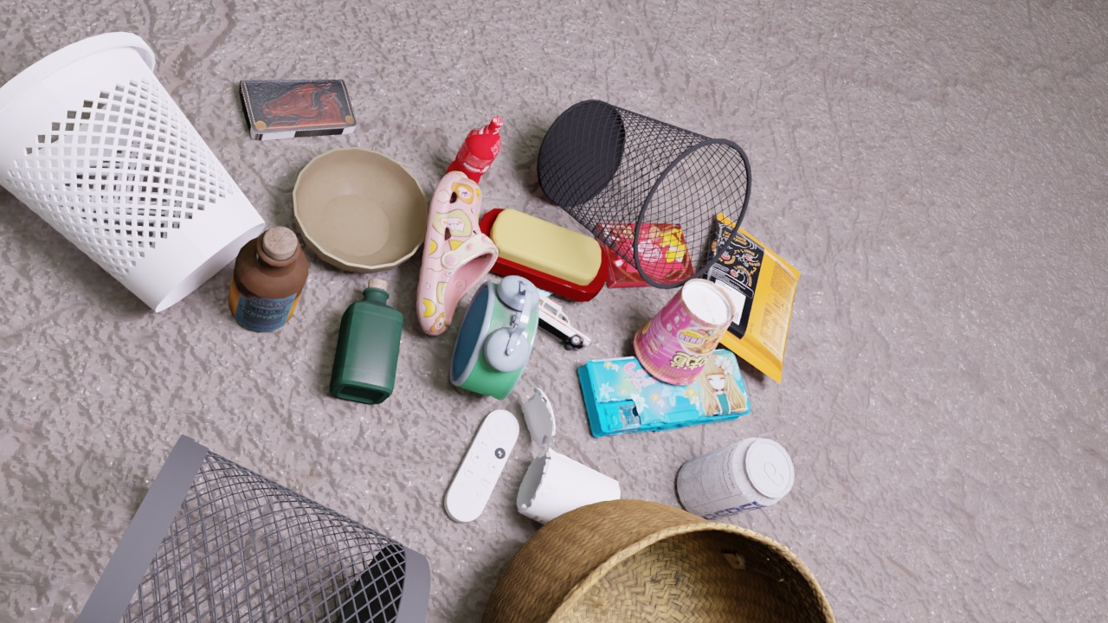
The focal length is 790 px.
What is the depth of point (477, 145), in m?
0.926
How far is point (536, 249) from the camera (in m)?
0.963
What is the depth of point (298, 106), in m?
0.930
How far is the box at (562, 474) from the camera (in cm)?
88.4
